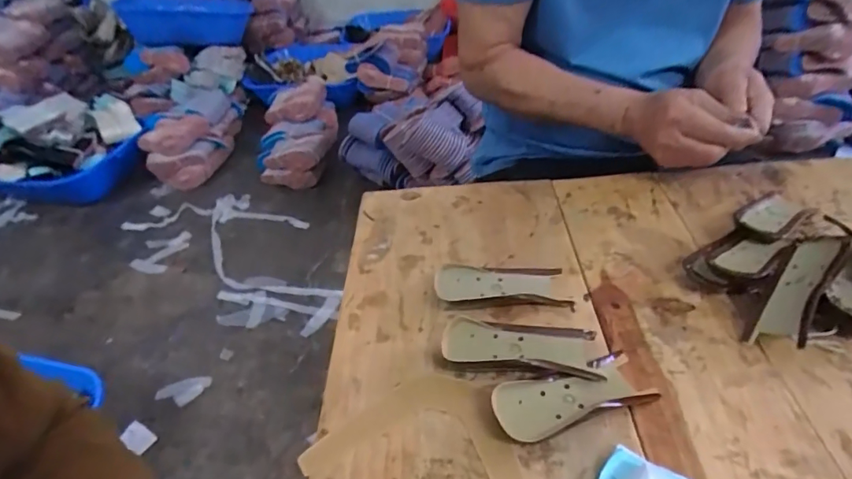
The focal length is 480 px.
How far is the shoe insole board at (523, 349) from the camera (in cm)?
39.6
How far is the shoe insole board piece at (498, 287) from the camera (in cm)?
45.3
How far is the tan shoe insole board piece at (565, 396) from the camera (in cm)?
36.5
